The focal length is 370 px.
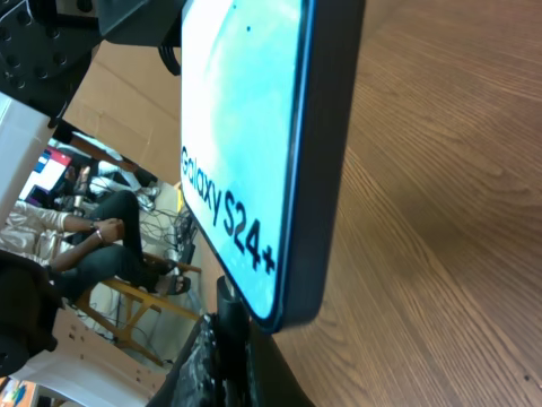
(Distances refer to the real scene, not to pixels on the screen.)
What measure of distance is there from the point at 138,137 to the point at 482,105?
2.132 ft

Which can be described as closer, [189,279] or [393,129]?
[393,129]

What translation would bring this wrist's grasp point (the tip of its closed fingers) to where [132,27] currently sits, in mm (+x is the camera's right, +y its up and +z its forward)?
(-43, 99, 35)

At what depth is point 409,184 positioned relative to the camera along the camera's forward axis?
546 millimetres

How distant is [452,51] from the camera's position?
2.015 feet

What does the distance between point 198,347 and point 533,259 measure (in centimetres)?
42.6

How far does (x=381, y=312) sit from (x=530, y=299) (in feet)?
0.53

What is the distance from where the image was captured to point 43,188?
90.33 inches

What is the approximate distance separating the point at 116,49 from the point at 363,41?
527 mm

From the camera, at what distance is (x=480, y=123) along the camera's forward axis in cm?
51.3

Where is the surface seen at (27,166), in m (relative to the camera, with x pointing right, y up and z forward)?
(-0.169, 0.026, 0.240)

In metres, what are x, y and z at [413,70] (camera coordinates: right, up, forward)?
(0.249, 0.233, 0.658)

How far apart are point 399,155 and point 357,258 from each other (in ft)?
0.58

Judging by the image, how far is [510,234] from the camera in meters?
0.42

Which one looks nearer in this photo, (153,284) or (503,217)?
(503,217)

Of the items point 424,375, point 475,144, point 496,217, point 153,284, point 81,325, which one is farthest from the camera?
point 153,284

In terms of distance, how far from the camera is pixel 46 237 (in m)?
1.78

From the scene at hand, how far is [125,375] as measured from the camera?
0.39 metres

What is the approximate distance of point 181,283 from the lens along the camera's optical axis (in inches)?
86.23

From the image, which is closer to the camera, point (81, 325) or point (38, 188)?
point (81, 325)

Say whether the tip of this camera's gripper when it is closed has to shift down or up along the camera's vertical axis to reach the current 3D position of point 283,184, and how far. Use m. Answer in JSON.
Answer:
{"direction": "up", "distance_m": 0.037}

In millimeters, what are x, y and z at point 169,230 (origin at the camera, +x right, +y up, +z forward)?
(-811, -211, 2879)

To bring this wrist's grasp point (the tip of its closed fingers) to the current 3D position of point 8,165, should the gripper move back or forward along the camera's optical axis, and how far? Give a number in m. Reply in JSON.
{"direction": "forward", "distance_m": 0.137}

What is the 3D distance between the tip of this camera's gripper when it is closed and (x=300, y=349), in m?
0.48

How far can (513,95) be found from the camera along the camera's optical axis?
19.62 inches

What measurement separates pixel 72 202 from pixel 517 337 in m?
2.52

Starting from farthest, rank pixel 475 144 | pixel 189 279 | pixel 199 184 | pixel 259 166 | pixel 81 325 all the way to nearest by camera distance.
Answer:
1. pixel 189 279
2. pixel 475 144
3. pixel 81 325
4. pixel 199 184
5. pixel 259 166
